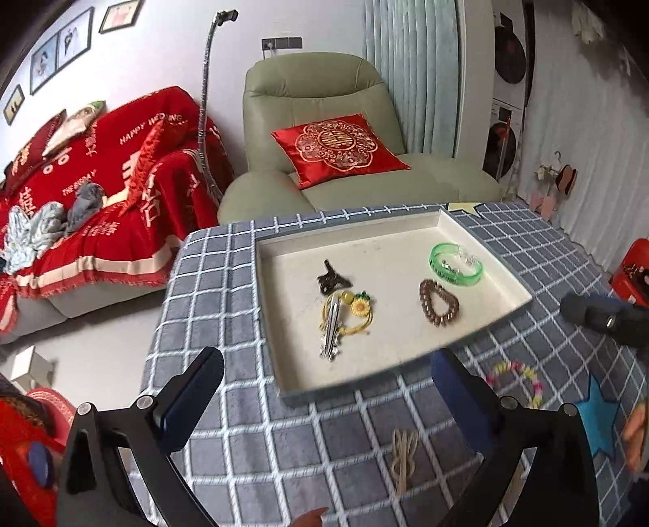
[request] Which one is more distant from the lens: point x=160, y=174 or point x=280, y=485?
[reply] point x=160, y=174
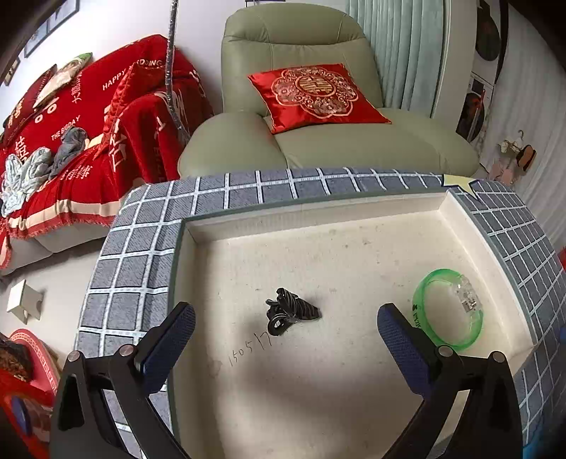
[request] Which one is more distant from the lens: point x=461, y=221 or point x=370, y=288?
[reply] point x=461, y=221
